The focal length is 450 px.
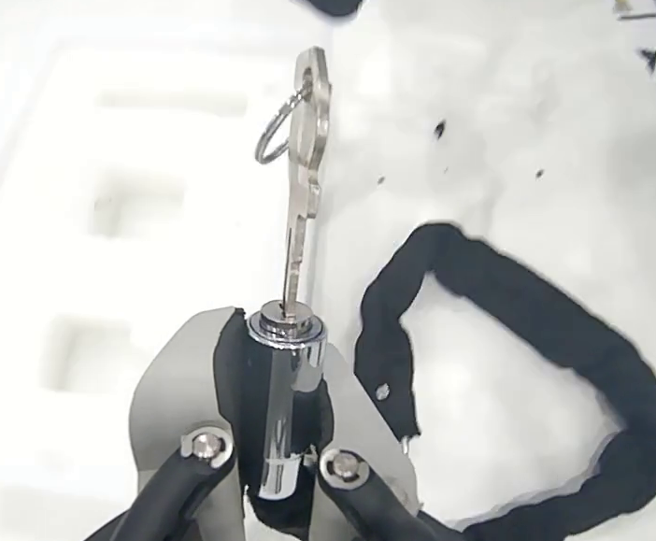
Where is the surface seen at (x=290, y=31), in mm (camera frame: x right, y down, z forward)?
(-26, -156, 321)

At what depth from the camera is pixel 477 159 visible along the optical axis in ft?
1.097

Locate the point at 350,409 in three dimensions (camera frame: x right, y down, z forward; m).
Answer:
(0.005, 0.030, 0.095)

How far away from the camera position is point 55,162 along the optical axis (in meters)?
0.263

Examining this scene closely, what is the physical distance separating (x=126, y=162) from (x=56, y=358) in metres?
0.124

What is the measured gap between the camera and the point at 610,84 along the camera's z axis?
383mm

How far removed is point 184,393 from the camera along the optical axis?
83 millimetres

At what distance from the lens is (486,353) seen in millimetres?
260

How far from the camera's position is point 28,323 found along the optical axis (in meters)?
0.210

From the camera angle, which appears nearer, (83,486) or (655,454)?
(83,486)

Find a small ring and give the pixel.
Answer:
(279, 117)

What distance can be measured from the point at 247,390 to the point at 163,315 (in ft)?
0.447

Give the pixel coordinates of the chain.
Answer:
[646, 423]

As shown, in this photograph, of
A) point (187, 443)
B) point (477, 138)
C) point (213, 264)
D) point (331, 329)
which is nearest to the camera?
point (187, 443)

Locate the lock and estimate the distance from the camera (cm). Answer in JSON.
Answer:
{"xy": [288, 404], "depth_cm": 9.9}

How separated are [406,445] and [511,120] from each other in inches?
9.90

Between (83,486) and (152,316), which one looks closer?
(83,486)

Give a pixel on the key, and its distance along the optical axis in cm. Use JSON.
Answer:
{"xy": [304, 162], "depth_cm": 10.0}

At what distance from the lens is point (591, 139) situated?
1.155 feet

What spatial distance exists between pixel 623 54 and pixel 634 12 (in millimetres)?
1324

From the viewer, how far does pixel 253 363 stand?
0.100 meters
